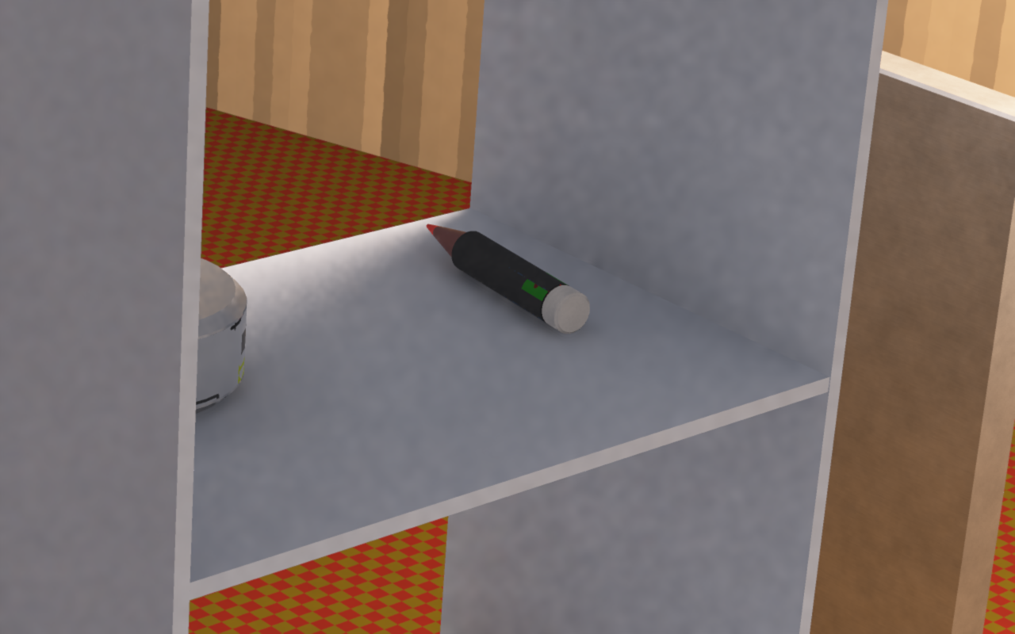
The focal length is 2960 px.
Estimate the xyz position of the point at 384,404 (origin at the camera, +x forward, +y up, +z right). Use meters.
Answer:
(1.036, -0.031, -0.043)

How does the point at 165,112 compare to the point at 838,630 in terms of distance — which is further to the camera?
the point at 838,630

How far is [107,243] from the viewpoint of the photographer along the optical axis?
88.8 centimetres

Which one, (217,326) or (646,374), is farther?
(646,374)

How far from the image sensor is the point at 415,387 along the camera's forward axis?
1.052 metres

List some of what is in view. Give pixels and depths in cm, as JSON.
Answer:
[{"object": "marker", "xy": [515, 278], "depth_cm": 112.0}]

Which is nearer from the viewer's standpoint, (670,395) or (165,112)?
(165,112)

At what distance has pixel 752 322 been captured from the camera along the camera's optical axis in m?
1.111

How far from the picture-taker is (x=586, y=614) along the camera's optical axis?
4.006ft

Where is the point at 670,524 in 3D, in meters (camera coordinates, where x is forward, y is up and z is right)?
(1.170, -0.082, 0.064)

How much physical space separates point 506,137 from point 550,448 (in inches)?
8.62

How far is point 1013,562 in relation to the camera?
377.3cm

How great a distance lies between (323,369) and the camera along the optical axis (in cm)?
106.0

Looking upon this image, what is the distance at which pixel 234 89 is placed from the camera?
16.876 feet

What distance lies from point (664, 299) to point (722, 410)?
102mm

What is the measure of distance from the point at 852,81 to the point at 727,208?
8.4 cm

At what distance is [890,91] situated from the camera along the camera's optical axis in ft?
10.695

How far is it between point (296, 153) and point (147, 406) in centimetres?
412.9
